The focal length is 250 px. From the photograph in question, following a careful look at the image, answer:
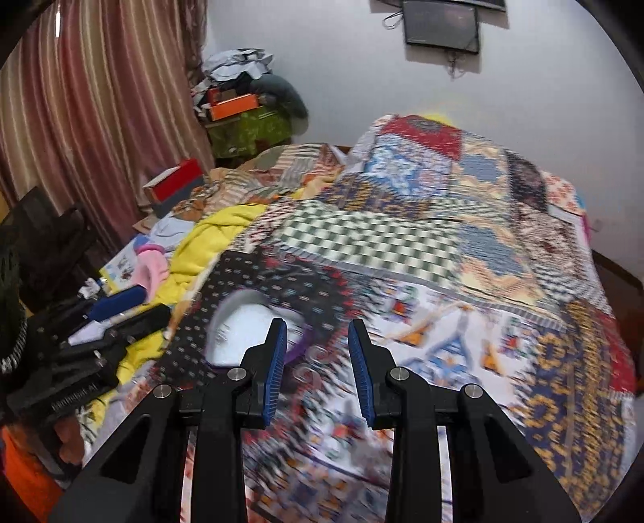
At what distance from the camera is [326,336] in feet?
0.810

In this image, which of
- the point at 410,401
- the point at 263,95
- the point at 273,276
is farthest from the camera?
the point at 263,95

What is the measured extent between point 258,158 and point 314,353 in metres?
1.063

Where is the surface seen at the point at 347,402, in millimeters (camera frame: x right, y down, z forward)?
(30, 121, 198)

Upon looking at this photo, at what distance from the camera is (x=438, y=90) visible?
0.980m

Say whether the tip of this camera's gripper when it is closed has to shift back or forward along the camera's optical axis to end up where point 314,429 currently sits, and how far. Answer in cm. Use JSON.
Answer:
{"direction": "forward", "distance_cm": 5.2}

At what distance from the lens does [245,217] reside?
487mm

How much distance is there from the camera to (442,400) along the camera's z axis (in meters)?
0.066

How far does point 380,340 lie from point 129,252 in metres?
0.904

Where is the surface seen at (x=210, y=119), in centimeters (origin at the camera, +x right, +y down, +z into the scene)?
(-67.1, -95.5, 130.7)

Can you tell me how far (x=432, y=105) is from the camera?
3.482 feet

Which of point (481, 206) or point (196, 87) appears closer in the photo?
point (481, 206)

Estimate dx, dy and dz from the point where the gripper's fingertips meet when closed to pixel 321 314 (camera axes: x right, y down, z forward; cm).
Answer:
(0.7, 1.6, 13.7)

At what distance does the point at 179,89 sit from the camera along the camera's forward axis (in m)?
1.221

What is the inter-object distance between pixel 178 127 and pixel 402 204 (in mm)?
1628

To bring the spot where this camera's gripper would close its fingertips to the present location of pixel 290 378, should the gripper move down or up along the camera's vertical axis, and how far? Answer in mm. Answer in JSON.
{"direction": "down", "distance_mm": 69}

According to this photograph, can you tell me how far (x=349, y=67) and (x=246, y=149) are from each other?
0.836 meters

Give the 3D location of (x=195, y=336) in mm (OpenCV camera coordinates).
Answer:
(-158, 94, 296)

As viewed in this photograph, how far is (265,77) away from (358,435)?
5.565ft

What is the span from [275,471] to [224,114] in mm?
1591

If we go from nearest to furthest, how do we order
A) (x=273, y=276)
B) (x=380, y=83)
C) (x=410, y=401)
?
(x=410, y=401)
(x=273, y=276)
(x=380, y=83)

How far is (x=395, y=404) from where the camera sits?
6.9 centimetres

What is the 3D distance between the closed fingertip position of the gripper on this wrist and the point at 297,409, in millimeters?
112

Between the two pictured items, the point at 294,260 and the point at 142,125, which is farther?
the point at 142,125

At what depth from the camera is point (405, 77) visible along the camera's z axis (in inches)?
40.11

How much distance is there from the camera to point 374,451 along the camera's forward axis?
0.162 m

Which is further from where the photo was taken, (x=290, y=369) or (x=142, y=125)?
(x=142, y=125)
